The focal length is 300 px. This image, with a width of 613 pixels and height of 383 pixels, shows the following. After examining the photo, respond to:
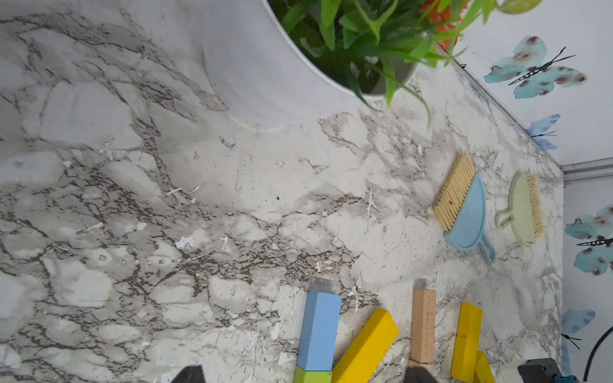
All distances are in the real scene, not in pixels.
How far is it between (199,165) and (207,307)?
3.90 inches

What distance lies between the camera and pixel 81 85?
0.187 metres

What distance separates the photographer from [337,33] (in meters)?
0.139

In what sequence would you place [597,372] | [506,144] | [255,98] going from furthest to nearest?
1. [597,372]
2. [506,144]
3. [255,98]

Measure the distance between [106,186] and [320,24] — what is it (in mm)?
158

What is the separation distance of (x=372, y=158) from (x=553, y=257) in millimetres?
549

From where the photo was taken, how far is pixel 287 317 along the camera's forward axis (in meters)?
0.252

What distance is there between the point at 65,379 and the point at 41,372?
0.042 feet

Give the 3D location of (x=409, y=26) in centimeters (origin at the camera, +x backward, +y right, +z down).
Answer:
(-13.0, 4.3, -6.4)

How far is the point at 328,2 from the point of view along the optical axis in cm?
12.1

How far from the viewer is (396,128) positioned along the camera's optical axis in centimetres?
36.3

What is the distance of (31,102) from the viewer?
0.567 ft

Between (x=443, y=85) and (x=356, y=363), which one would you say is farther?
(x=443, y=85)

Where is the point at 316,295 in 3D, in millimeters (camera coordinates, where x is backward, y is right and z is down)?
(-257, 8, 85)

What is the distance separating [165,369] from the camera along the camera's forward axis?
0.195 m

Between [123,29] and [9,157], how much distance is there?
0.103m

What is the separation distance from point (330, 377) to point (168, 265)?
16.3cm

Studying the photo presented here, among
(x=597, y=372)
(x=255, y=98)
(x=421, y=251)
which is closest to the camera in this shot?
(x=255, y=98)

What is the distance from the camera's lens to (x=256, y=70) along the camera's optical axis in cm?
16.6

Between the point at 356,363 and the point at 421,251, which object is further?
the point at 421,251

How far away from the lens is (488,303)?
451 mm

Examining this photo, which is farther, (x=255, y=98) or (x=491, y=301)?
(x=491, y=301)

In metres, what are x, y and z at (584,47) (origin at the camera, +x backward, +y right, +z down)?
(-0.434, 0.386, -0.186)
